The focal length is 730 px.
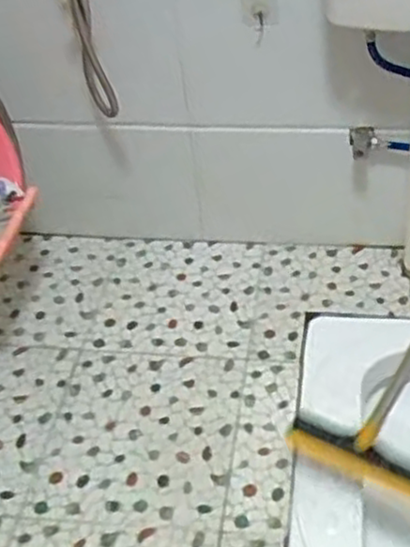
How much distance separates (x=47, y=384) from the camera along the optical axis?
4.326 ft

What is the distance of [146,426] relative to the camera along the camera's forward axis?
4.090 ft

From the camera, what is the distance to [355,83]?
1.219 meters

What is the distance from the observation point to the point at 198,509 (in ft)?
3.768

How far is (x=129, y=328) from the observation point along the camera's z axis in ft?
4.543

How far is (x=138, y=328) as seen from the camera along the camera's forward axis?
138.0cm

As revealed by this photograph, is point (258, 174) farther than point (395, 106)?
Yes

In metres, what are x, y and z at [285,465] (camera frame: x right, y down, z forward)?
(0.129, 0.291, 1.175)

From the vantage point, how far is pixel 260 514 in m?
1.131

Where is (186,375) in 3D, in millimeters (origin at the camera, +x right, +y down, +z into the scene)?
(-28, 170, 1303)

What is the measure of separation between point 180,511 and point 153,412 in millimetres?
173

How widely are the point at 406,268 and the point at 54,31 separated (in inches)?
30.62

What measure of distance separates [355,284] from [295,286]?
0.117 meters

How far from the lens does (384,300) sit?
1375 millimetres

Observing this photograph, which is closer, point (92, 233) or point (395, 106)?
point (395, 106)

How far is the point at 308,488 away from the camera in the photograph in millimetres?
1141

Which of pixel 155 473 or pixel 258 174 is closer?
pixel 155 473

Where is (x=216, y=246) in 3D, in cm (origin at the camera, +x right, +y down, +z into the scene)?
(2.5, -5.9, 151.4)

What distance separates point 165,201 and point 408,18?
2.187 feet

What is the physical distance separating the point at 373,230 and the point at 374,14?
56.2 centimetres

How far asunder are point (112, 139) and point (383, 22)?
1.987ft
